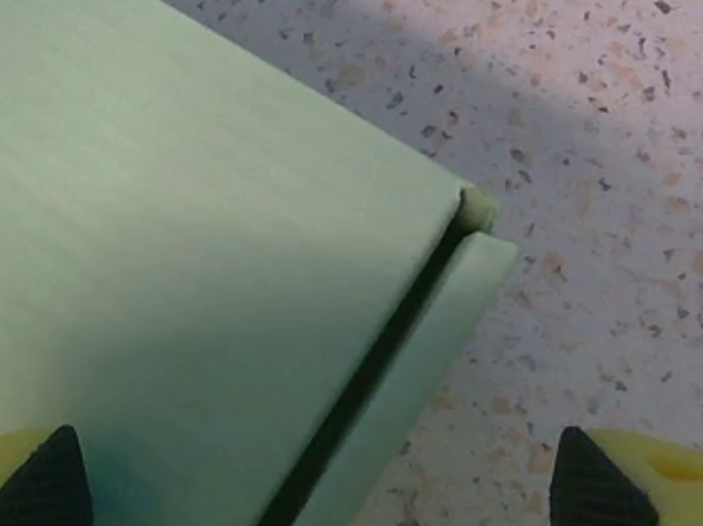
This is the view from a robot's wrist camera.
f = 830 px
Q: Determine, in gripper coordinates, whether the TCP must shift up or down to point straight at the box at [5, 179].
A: Up
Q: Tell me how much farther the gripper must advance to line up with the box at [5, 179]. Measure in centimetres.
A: 2.4 centimetres
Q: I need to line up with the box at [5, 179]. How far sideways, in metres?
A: Left: 0.039 metres
